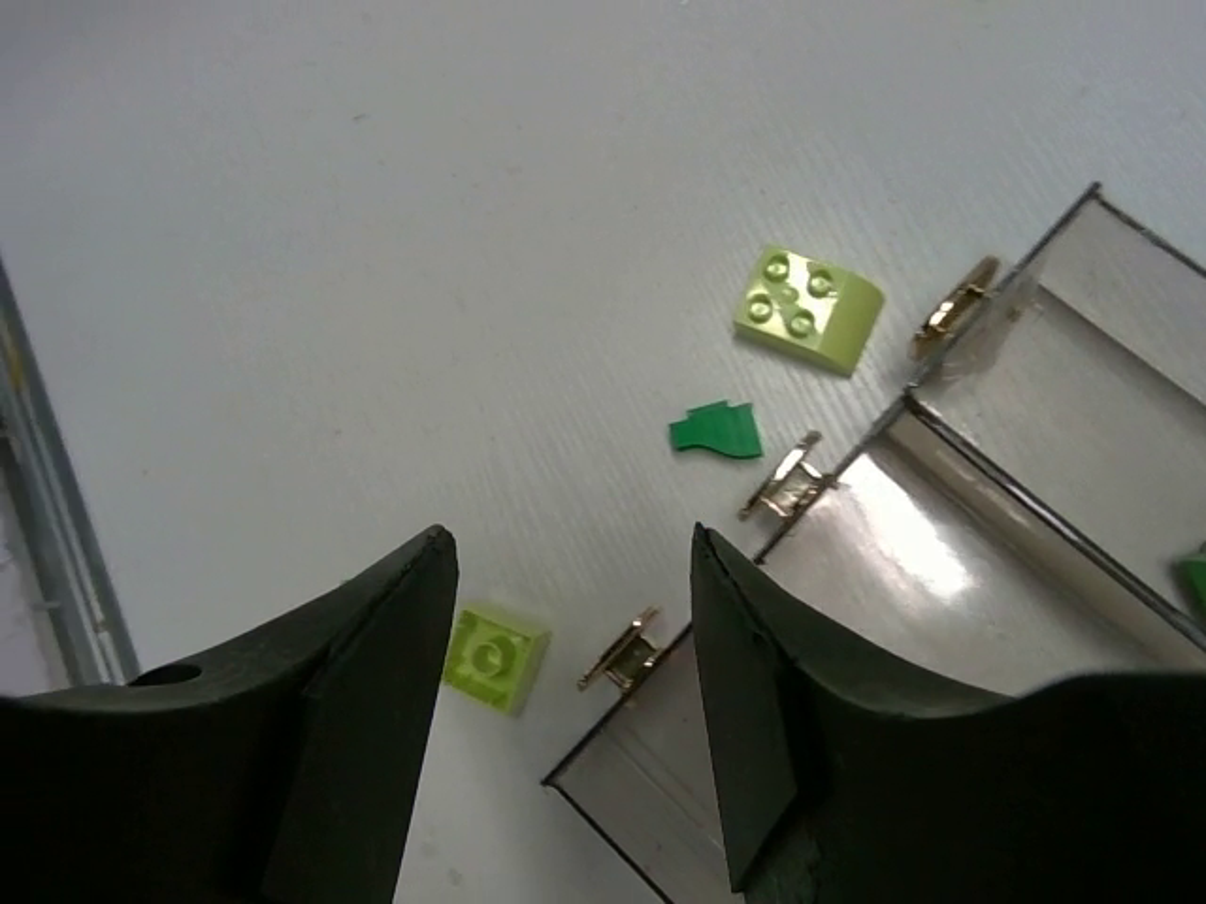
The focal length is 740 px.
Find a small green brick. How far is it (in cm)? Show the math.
Pixel: (496, 650)
Endpoints: (475, 698), (510, 615)
Apparent span = sqrt((510 - 475)^2 + (698 - 615)^2) = 90 px
Real span: about 3.4 cm
Depth = focal length * real span / apparent span = 740 * 3.4 / 90 = 28.0 cm
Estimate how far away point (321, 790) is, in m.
0.080
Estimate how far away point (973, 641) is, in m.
0.260
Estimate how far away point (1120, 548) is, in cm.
25.2
